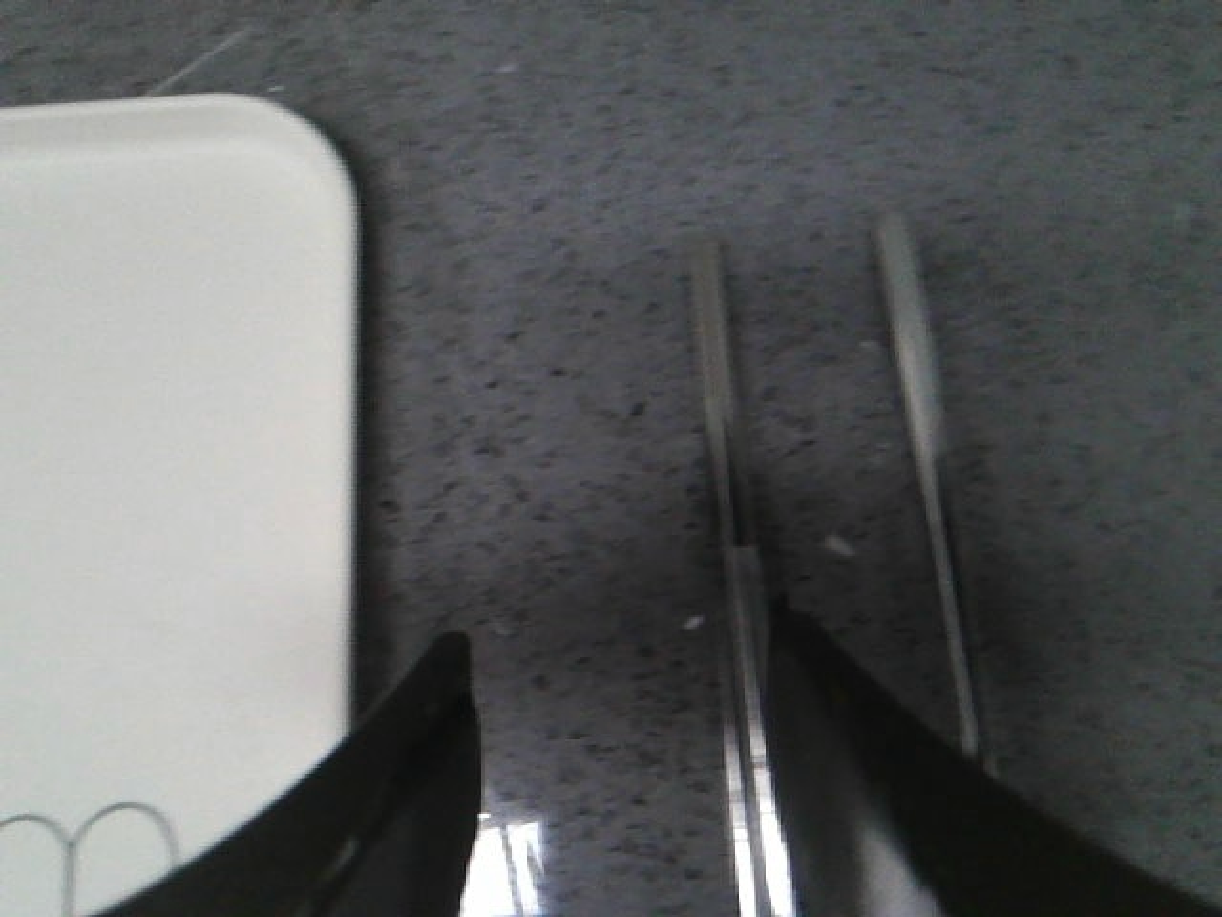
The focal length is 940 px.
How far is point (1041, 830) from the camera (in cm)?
7.0
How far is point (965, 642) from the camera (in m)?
0.215
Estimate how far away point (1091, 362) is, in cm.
22.9
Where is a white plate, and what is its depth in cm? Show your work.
Location: (180, 230)
Edges: (177, 98), (177, 837)
Size in pixels = 837 - 98 = 739 px
True size ≈ 16.7 cm
Distance from the camera = focal length * true size / size in pixels = 940 * 16.7 / 739 = 21.2 cm
